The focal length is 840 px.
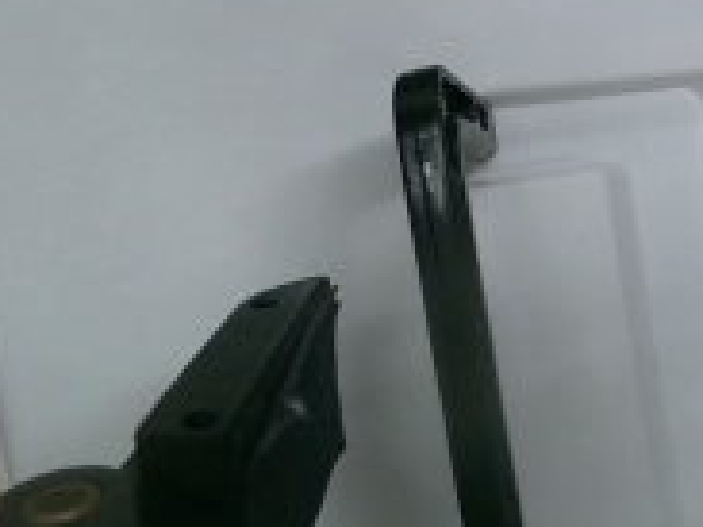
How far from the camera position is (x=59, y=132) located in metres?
0.131

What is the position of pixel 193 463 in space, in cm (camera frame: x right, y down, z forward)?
(-1.3, 1.7, 7.1)

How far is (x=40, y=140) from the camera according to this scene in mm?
131

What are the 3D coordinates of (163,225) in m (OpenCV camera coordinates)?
(-0.029, -0.006, 0.137)

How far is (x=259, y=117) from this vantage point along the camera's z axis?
0.465ft

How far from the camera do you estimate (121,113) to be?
135 millimetres

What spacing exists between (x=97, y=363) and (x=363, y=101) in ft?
0.199

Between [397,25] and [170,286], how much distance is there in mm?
59

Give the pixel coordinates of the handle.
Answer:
(459,382)

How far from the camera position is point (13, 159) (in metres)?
0.130

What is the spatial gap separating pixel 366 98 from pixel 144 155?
0.038m

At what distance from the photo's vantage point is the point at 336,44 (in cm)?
14.5

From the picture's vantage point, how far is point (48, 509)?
0.068m

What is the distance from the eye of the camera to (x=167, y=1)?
136 millimetres
